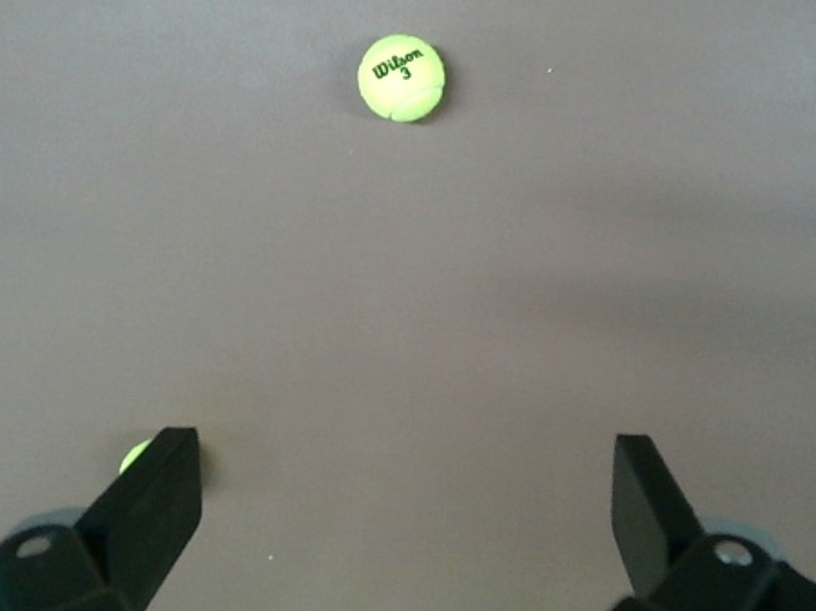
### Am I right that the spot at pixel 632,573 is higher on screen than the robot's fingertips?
Nope

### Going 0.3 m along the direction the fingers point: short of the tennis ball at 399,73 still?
Yep

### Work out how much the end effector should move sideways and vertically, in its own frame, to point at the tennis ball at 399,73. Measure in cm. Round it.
3 cm to the left, 13 cm up

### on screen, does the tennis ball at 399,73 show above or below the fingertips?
Above

